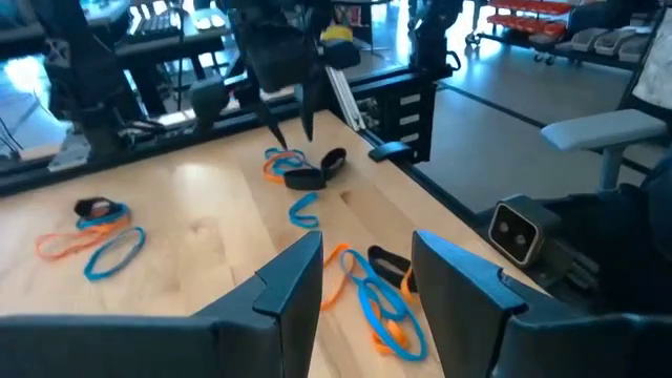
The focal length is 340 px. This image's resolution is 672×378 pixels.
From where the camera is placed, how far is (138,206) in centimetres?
43.4

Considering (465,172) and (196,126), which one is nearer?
(196,126)

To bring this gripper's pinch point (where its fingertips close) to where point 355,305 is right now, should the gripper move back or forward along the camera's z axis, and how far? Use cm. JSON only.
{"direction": "forward", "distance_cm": 17.4}

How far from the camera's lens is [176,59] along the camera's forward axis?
40.46 inches

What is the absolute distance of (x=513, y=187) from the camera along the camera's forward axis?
165.2 centimetres

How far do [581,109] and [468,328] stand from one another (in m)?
2.75

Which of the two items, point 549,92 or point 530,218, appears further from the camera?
point 549,92

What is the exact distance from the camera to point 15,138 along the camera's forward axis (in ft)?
8.80

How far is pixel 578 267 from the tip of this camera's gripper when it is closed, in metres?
0.23

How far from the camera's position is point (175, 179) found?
481 millimetres

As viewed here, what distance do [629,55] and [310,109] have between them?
306.5 cm

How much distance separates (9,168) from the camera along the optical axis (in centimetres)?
52.7

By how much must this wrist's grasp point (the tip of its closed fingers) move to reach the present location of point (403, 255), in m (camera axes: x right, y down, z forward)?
(0.051, 0.041, 0.212)

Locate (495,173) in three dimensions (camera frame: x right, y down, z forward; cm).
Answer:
(81.1, -9.7, 176.0)

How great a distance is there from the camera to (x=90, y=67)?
1.481 feet

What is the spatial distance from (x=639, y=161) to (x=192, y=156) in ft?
6.76

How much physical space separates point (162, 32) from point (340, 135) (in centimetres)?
82.6

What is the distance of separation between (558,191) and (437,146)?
2.267 ft

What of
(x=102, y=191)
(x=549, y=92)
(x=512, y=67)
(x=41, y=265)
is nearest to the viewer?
(x=41, y=265)

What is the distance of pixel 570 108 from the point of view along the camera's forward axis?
2275 millimetres

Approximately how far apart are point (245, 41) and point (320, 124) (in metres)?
0.25

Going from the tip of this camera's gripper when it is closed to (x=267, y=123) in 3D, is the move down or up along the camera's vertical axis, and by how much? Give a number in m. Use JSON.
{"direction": "up", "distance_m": 0.098}

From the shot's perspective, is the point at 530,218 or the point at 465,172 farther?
the point at 465,172

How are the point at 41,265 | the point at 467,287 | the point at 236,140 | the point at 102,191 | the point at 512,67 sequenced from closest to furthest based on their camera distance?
1. the point at 467,287
2. the point at 41,265
3. the point at 102,191
4. the point at 236,140
5. the point at 512,67

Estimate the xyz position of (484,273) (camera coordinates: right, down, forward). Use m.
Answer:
(0.032, 0.018, 0.075)

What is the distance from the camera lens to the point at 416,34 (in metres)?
0.65

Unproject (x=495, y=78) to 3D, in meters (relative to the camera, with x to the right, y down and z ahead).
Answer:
(1.326, -0.970, 2.871)
